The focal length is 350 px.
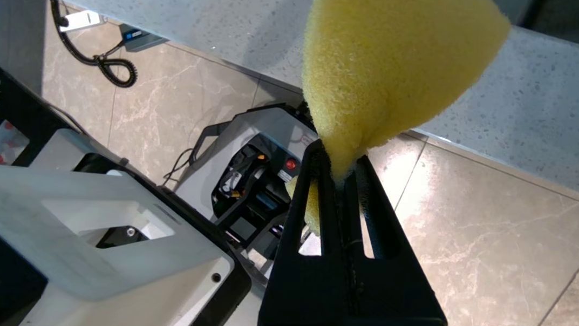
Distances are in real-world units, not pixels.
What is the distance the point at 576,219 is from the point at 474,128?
1147 millimetres

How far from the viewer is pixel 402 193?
1.27 metres

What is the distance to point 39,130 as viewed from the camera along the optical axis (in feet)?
1.56

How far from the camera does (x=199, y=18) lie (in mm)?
358

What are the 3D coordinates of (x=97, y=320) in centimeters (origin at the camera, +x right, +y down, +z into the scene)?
(-12.5, 10.3, 22.7)

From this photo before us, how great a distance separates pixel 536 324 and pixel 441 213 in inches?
20.64

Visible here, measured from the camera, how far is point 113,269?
0.831ft

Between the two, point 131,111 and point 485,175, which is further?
point 131,111

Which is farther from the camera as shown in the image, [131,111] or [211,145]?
[131,111]

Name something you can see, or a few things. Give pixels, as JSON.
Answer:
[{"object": "yellow sponge", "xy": [386, 63]}]

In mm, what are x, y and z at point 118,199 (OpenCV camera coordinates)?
(-187, 40, 384)

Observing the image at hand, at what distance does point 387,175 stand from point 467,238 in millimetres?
361

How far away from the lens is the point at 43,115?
18.85 inches

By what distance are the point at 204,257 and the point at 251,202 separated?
2.435 ft

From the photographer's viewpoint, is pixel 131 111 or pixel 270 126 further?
pixel 131 111

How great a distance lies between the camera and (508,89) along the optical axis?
27.1 centimetres

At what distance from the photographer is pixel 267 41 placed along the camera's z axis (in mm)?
335

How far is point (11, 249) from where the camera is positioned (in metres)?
0.21
